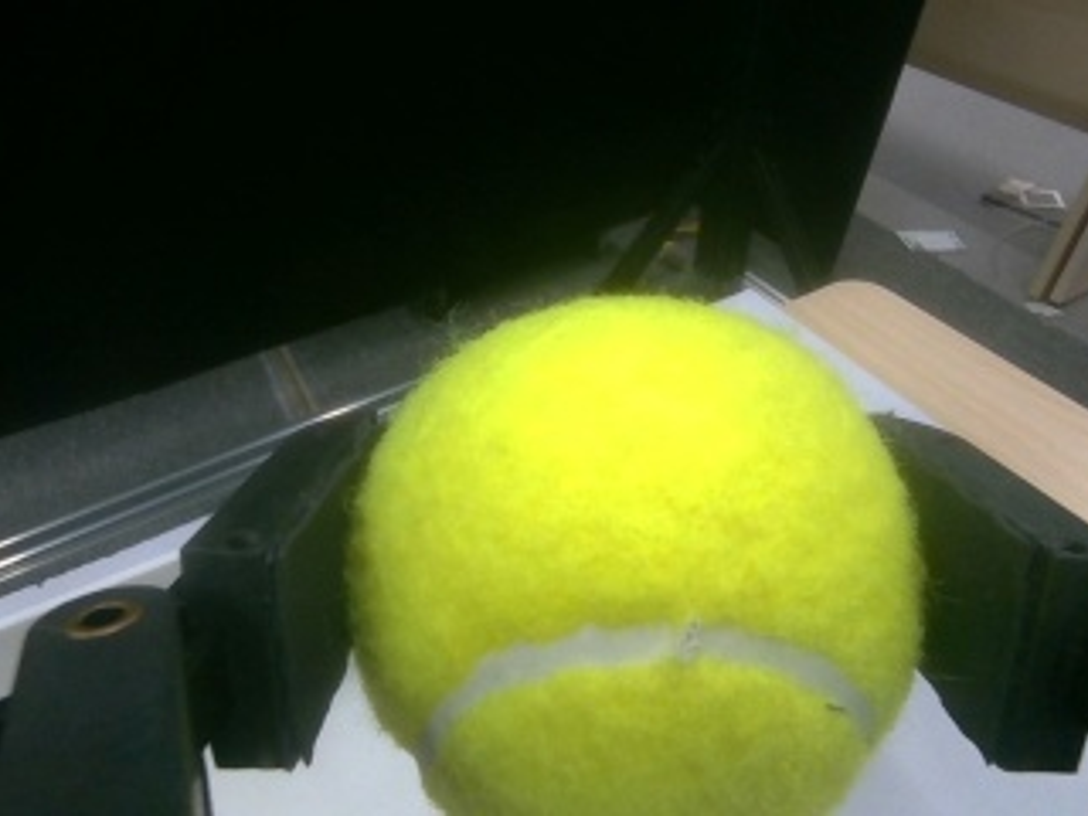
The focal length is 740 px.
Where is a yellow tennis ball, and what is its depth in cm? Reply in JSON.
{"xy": [637, 559], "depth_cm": 6.8}
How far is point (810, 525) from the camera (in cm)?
7.2
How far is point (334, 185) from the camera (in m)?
1.153
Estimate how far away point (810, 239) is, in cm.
136.5
